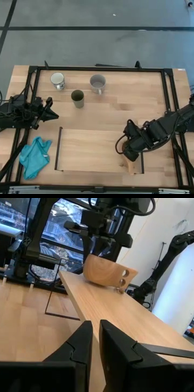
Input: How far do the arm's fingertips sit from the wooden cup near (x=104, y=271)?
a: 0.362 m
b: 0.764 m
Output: a
